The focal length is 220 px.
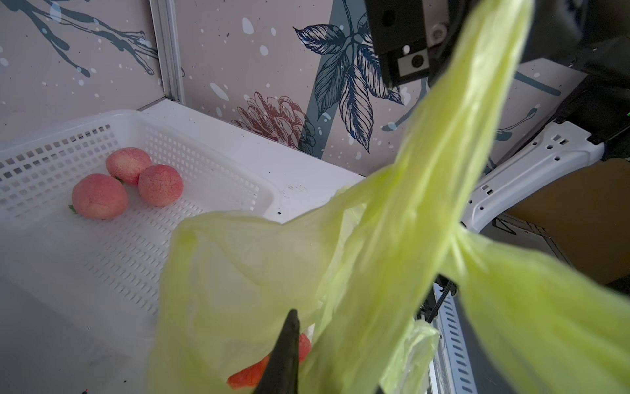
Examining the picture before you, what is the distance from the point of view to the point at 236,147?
23.51 inches

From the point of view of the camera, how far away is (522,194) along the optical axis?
326 mm

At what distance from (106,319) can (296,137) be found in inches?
23.32

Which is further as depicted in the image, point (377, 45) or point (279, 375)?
point (377, 45)

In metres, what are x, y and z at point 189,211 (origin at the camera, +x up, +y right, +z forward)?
(-0.034, -0.234, 0.417)

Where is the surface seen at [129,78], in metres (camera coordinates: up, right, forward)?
(0.285, -0.492, 0.590)

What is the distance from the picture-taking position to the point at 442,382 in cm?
34.6

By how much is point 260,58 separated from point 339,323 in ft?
2.212

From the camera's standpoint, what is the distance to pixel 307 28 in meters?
0.544

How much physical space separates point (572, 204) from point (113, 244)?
1.170 m

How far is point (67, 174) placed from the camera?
35.5 centimetres

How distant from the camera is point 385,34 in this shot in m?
0.110

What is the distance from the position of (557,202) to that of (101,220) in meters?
1.168

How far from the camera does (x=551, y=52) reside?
0.079 meters

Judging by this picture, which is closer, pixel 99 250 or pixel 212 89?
pixel 99 250

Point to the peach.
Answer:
[247, 377]

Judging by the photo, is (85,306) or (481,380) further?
(481,380)

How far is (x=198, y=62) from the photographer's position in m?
0.651
